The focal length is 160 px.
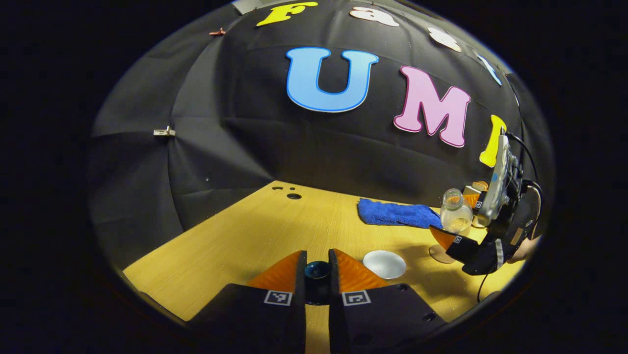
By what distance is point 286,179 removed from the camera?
0.68 metres

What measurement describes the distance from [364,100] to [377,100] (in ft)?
0.15

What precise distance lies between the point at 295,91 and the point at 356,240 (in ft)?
1.85

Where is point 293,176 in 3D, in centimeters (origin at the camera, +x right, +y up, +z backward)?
(-8.8, 1.9, -66.2)

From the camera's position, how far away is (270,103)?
0.51 m

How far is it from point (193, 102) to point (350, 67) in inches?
24.91

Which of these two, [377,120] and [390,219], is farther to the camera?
[377,120]

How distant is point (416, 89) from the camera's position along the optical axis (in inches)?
15.06

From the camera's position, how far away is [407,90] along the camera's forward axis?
39.6cm

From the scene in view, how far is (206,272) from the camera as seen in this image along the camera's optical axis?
6.62 inches

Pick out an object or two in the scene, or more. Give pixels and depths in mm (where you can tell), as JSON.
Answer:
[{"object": "dark teacup lid", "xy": [317, 270]}, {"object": "open teacup", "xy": [384, 263], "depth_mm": 213}, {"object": "blue towel", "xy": [392, 214], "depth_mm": 453}, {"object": "coaster", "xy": [439, 254]}, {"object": "table", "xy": [245, 236], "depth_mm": 297}]

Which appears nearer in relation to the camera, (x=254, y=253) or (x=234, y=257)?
(x=234, y=257)

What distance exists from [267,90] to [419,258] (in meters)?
0.76

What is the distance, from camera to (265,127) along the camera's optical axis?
0.56 meters

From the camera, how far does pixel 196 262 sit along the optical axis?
179 millimetres

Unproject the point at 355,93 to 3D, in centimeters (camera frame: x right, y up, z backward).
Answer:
(14.2, 33.6, -44.6)

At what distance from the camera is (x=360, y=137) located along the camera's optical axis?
52.1 centimetres

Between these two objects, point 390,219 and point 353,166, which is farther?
point 353,166
